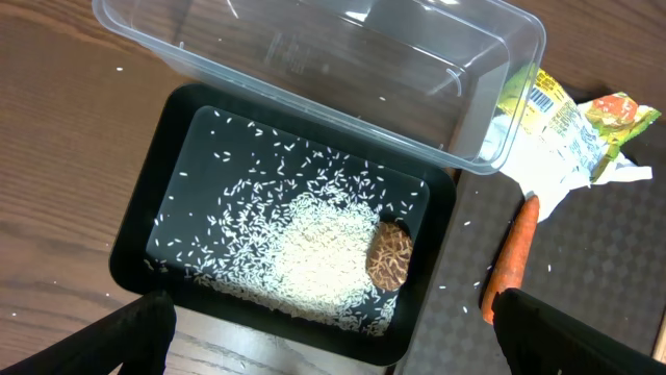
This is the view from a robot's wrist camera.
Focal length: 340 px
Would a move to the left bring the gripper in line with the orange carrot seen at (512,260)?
no
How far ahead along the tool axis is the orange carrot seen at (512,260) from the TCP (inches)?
7.7 inches in the pointing direction.
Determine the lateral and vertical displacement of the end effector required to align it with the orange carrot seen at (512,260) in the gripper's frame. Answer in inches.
Go 6.9 inches right and 5.5 inches down.
